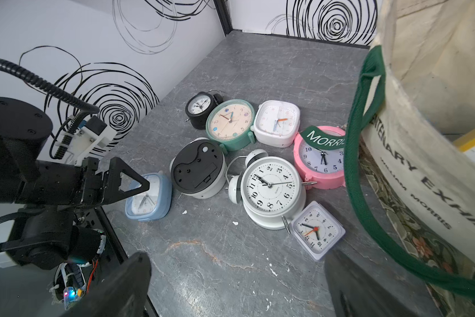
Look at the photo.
For the pink clock located at (318, 164), what's the left/right correction for the gripper (cm)? Roughly is fine. Number only. Count right as positive.
14
Along the approach direction, how far is the pink clock located at (318, 164) past the fingertips (cm)? Roughly is fine. Number only.
23
What forward advance puts the fingertips level with the blue alarm clock located at (148, 205) (cm)? Roughly is fine. Number only.
24
Please report the left/right offset of the blue alarm clock located at (148, 205) from the gripper. Give it in cm. Roughly is fine. Number only. Positive means right.
-19
